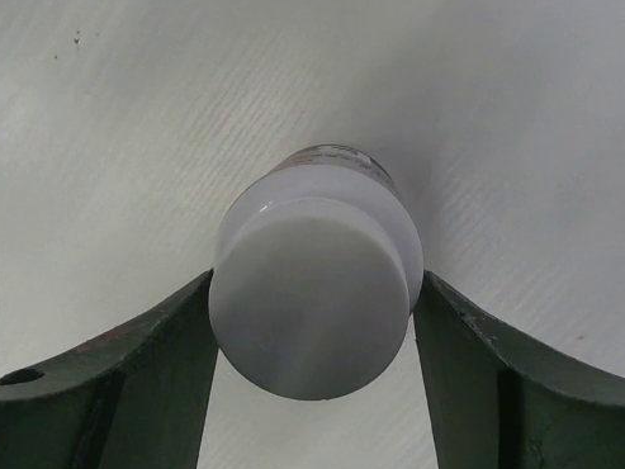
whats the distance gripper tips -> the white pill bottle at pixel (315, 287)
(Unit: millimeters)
54
